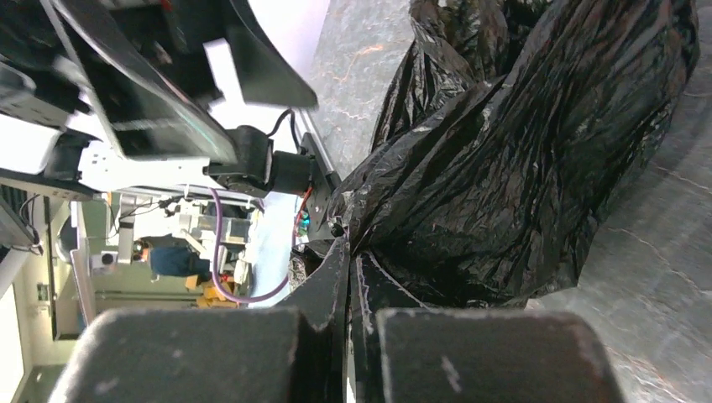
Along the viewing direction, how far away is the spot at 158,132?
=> The spot at 158,132 sits about 223 mm away.
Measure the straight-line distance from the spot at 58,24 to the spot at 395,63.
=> About 284 mm apart.
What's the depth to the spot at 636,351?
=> Roughly 152 mm from the viewpoint.
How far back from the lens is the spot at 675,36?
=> Looks like 140 mm.
